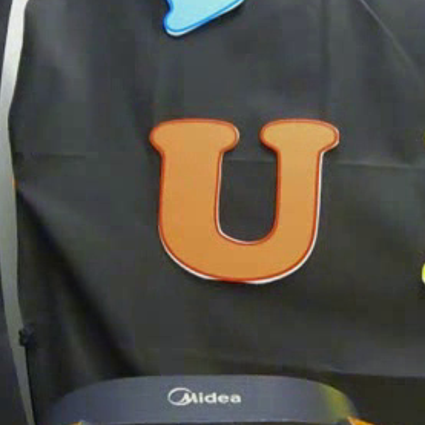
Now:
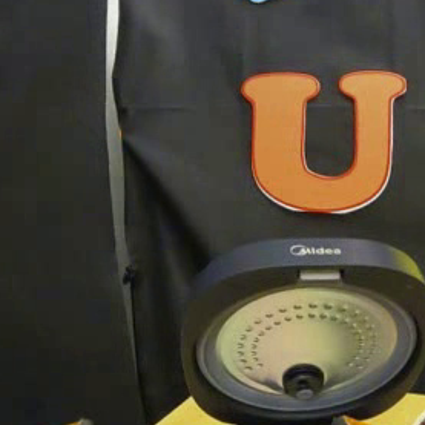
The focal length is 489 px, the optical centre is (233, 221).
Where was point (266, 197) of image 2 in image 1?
[173, 261]
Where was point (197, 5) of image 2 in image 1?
[109, 37]
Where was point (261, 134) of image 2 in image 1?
[170, 189]
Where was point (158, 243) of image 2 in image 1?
[54, 305]
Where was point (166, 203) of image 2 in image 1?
[62, 262]
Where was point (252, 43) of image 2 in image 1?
[166, 83]
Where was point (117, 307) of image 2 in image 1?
[11, 373]
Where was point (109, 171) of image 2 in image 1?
out of view
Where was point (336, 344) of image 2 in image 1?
out of view
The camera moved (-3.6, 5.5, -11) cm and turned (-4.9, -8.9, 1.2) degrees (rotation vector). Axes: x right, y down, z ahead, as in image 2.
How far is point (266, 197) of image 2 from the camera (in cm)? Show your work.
Match in image 1: (173, 261)
Lens distortion: too large to triangulate
Depth ≈ 94.1 cm
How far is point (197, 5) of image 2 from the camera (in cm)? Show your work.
Match in image 1: (109, 37)
Lens distortion: too large to triangulate
Depth ≈ 94.8 cm
